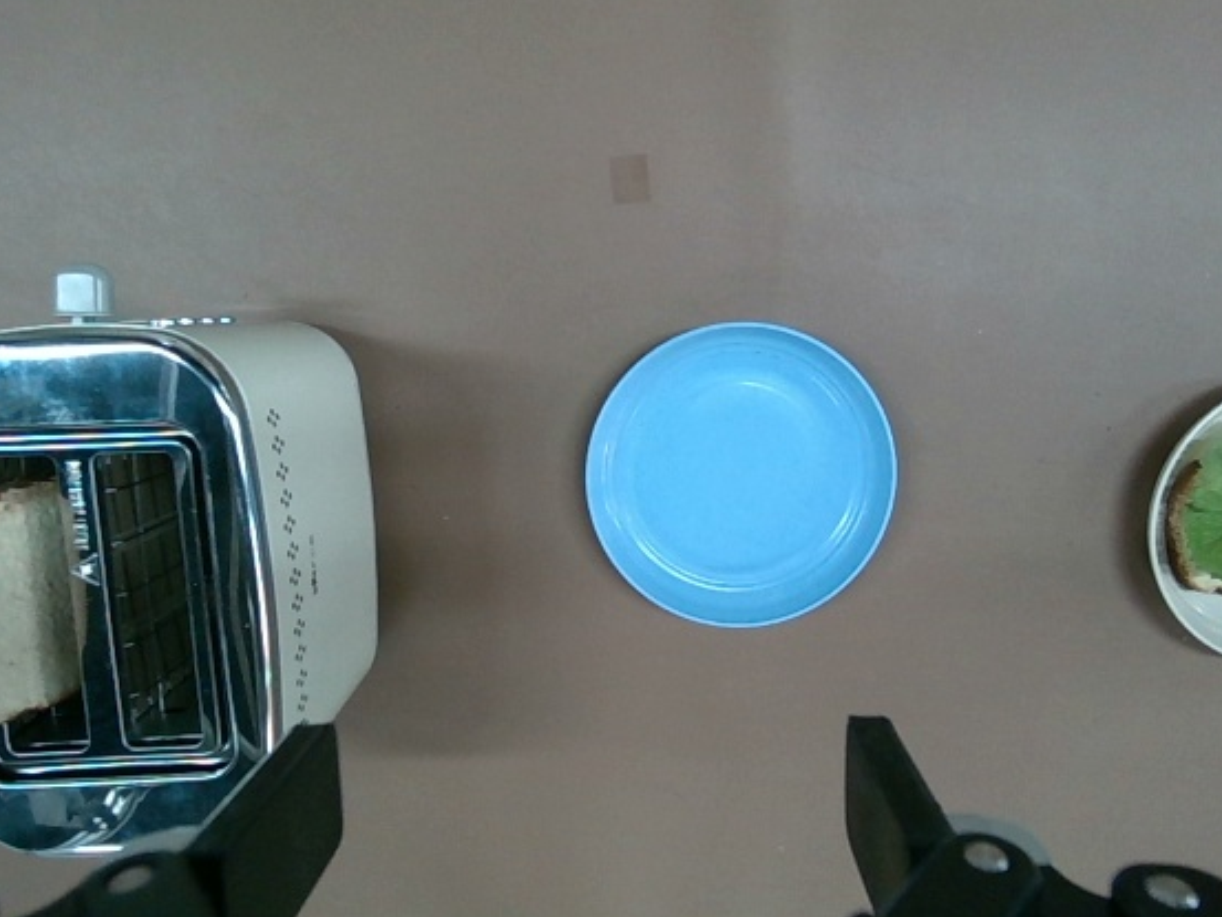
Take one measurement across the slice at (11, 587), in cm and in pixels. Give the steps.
Actual size ≈ 10.2 cm
Edges: (11, 485), (11, 719)
Size in the image = 719 - 485 = 234 px
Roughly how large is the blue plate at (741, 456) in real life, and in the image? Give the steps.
Actual size ≈ 19.7 cm
Edges: (586, 475), (896, 475)
Size in the image = 896 - 586 = 310 px
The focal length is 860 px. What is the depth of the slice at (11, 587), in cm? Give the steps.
Distance = focal length × actual size / size in the image = 860 × 10.2 / 234 = 37.5 cm
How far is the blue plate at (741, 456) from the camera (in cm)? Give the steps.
Distance = focal length × actual size / size in the image = 860 × 19.7 / 310 = 54.7 cm
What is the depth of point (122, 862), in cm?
10.5
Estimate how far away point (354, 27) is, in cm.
52.1
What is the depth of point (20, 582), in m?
0.369
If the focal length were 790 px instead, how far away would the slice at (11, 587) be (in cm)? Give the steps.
Distance = focal length × actual size / size in the image = 790 × 10.2 / 234 = 34.4 cm
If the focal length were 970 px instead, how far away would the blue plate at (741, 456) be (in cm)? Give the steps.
Distance = focal length × actual size / size in the image = 970 × 19.7 / 310 = 61.6 cm
